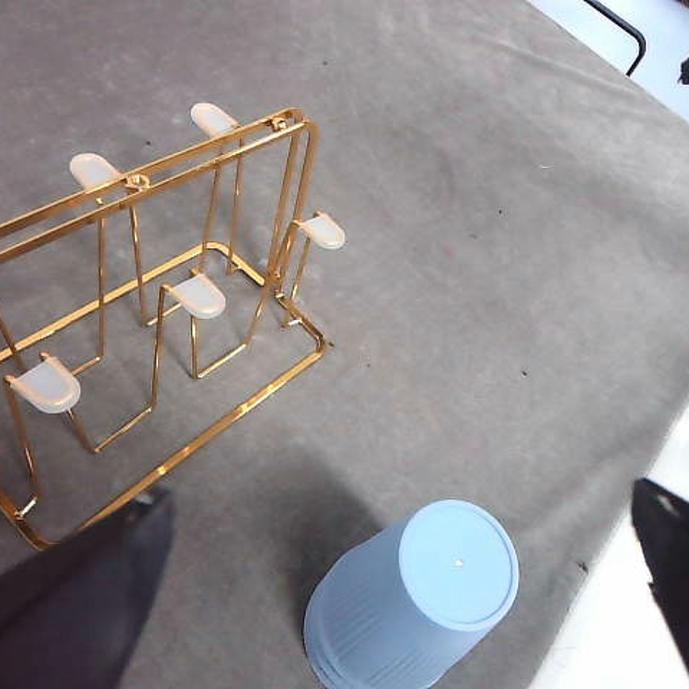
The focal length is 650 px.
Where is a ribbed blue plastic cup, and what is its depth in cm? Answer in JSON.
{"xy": [414, 596], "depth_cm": 28.9}
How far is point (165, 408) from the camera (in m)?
0.440
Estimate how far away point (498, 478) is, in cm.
48.9
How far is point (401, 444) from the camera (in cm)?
48.0
